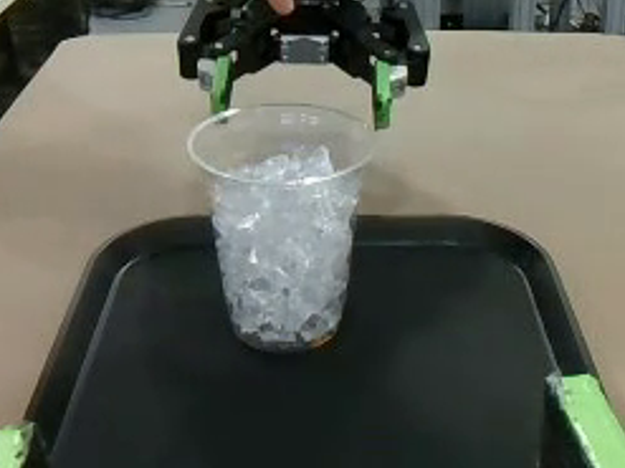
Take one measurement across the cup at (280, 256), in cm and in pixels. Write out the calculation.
Real size ≈ 12.5 cm
Endpoints: (280, 107), (280, 350)
Size in pixels = 350 - 107 = 243 px
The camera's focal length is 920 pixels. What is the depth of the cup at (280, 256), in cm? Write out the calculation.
Depth = focal length * real size / size in pixels = 920 * 12.5 / 243 = 47.3 cm
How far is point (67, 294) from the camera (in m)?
0.516
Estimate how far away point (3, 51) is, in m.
2.222
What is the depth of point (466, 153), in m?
0.668
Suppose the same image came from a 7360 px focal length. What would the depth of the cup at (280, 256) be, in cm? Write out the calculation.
Depth = focal length * real size / size in pixels = 7360 * 12.5 / 243 = 378.6 cm
